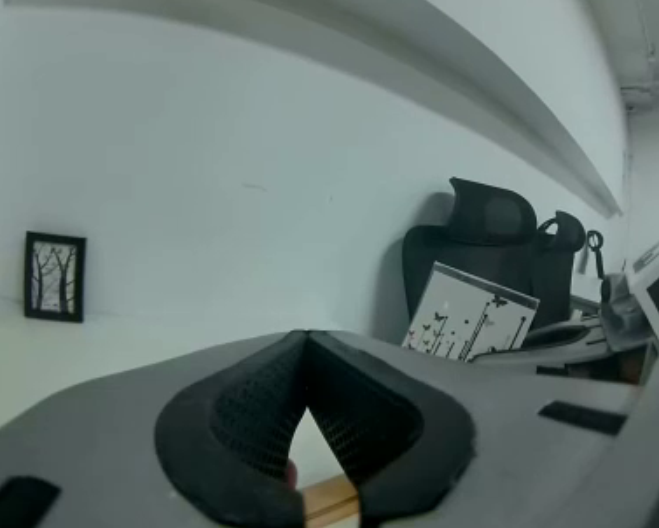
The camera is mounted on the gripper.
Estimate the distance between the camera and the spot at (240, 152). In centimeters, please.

About 44.2 cm.

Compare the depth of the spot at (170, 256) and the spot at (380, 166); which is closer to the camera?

The spot at (170, 256).

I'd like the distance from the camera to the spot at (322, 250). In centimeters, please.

About 59.1 cm.

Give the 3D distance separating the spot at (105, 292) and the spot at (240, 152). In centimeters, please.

About 36.9 cm.

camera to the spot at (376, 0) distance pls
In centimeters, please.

About 37.7 cm.

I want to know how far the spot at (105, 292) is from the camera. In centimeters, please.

About 40.1 cm.

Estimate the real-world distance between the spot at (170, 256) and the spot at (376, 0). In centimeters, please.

About 67.1 cm.

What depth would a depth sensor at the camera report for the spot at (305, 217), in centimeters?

About 54.6 cm.

